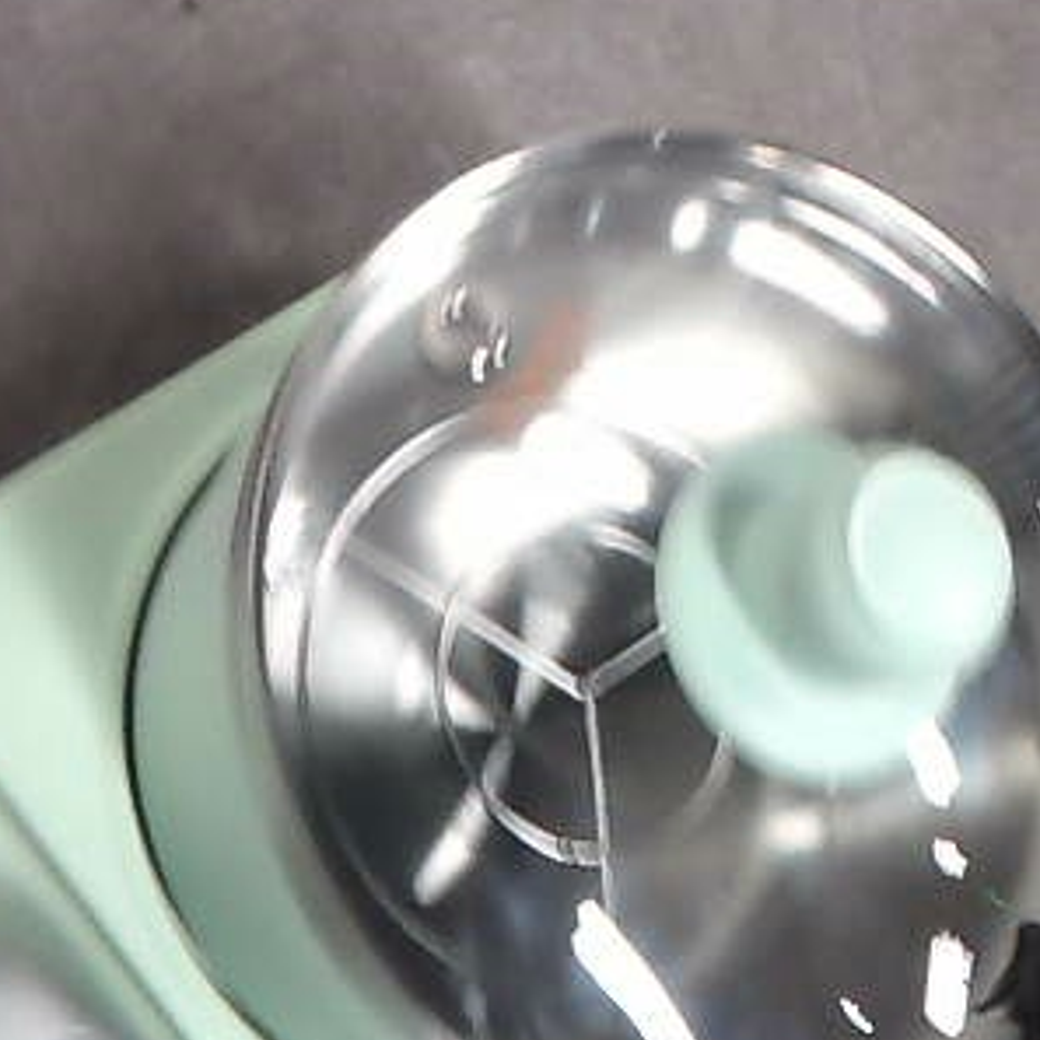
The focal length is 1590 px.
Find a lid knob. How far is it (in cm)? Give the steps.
Pixel: (842, 604)
Opposite edges: (657, 575), (1001, 641)
Size in pixels = √((1001 - 657)² + (641 - 575)²) = 350 px
Physical size ≈ 4.6 cm
Depth = focal length · physical size / size in pixels = 1590 · 4.6 / 350 = 20.9 cm
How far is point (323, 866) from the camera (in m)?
0.21
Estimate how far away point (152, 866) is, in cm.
28.2
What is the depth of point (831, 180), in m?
0.26
